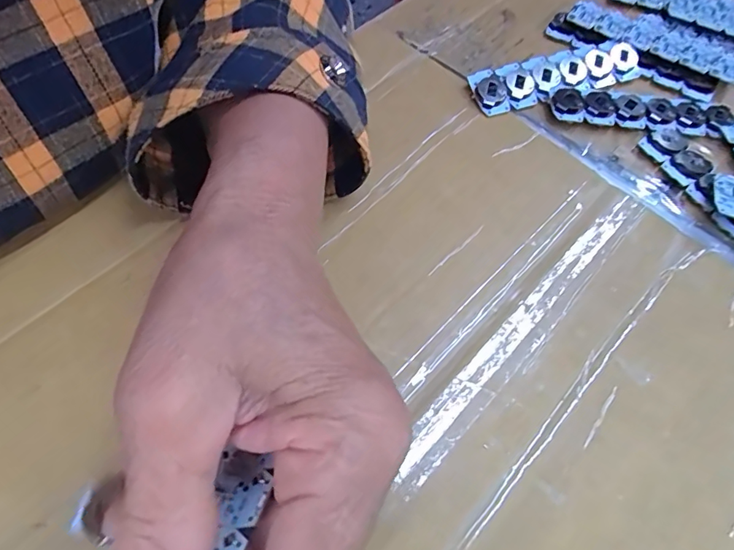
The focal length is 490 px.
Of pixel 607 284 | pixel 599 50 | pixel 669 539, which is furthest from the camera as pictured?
pixel 599 50

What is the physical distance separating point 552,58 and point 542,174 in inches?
3.39

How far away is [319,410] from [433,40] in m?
0.27

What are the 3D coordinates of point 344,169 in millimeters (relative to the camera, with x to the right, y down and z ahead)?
(-10, -48, 222)

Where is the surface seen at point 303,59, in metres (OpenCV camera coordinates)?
(-0.026, -0.087, 0.198)

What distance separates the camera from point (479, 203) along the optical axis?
0.26 m

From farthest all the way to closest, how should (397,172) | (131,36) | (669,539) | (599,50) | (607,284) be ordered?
(599,50) → (397,172) → (607,284) → (131,36) → (669,539)

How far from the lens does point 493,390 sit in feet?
0.67

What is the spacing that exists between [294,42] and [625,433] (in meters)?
0.21

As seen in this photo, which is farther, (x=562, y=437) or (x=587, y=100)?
(x=587, y=100)

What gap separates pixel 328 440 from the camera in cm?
11.2

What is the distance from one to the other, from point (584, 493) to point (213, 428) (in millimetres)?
147

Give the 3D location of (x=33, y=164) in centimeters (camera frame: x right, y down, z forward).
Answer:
(-13.7, -4.6, 20.1)

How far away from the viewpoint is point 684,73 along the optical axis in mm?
298

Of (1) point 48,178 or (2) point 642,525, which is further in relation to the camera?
(1) point 48,178

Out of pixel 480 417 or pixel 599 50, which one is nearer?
pixel 480 417

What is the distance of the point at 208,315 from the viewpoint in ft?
0.40

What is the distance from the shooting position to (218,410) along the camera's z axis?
4.62 inches

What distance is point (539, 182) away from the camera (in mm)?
258

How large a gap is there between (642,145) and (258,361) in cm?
25.5

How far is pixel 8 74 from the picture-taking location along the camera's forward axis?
0.618ft

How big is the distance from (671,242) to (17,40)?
301 mm

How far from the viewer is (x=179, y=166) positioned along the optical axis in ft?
0.80
